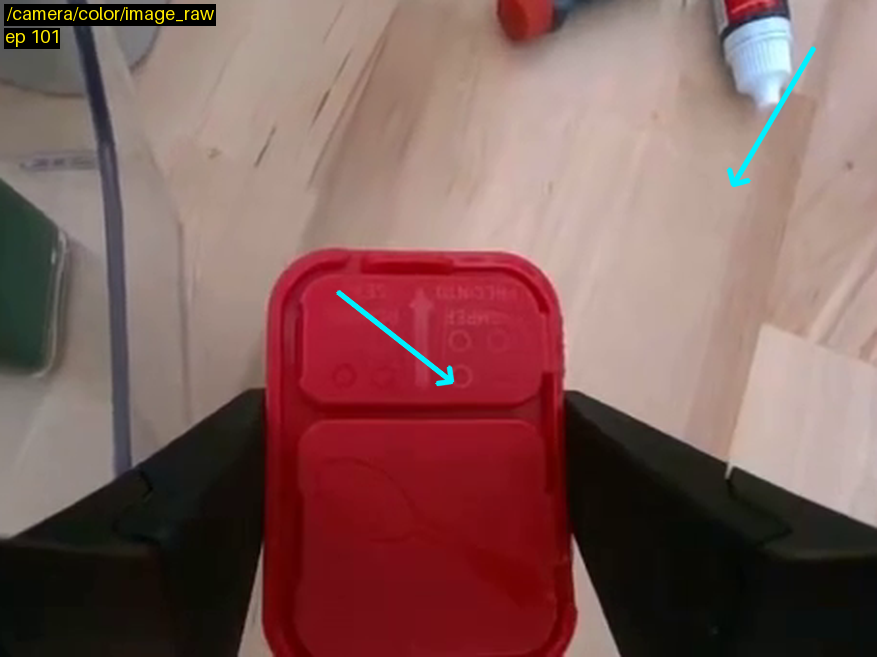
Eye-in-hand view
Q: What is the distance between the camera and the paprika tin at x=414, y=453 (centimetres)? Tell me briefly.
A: Its depth is about 9.4 cm.
